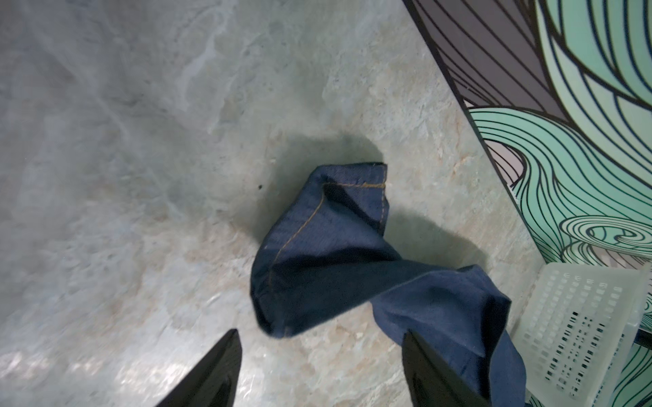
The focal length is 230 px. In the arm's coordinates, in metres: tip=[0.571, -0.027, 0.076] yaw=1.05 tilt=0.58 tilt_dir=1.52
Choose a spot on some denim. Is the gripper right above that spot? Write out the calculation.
Denim: at (327, 265)
Spot straight below the gripper: (276, 277)
Gap right in the picture ≈ 0.035 m
Gap up in the picture ≈ 0.002 m
Picture right, in the arm's axes = (cos(yaw), sin(yaw)) = (cos(1.05), sin(1.05)) = (0.498, 0.867)
Picture up, in the arm's axes = (-sin(yaw), cos(yaw)) = (-0.867, 0.498)
Move = gap right * picture right + gap up * picture up = 0.035 * (0.498, 0.867) + 0.002 * (-0.867, 0.498) = (0.016, 0.031) m
Target = tip + move = (0.571, -0.027) + (0.016, 0.031) = (0.587, 0.004) m
Distance to move = sqrt(0.016^2 + 0.031^2) = 0.035 m
Lined up (within 0.02 m)? 0.035 >= 0.02, so no
